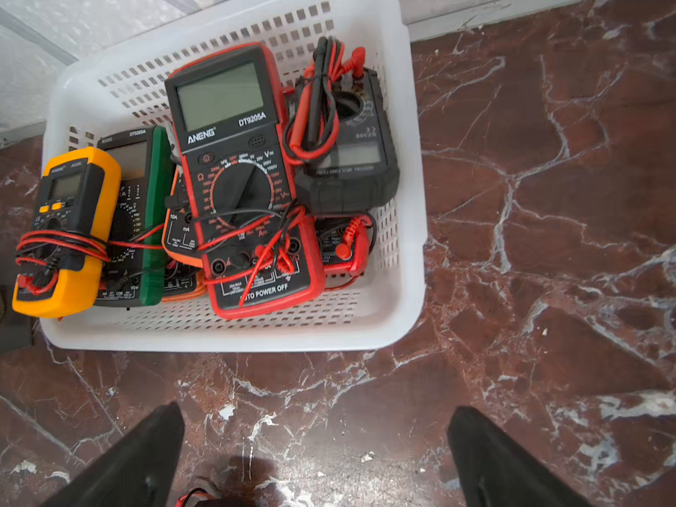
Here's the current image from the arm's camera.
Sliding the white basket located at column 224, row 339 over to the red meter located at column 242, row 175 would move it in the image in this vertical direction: up.
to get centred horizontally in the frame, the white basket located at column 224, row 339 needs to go right.
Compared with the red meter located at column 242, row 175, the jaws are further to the right in the image.
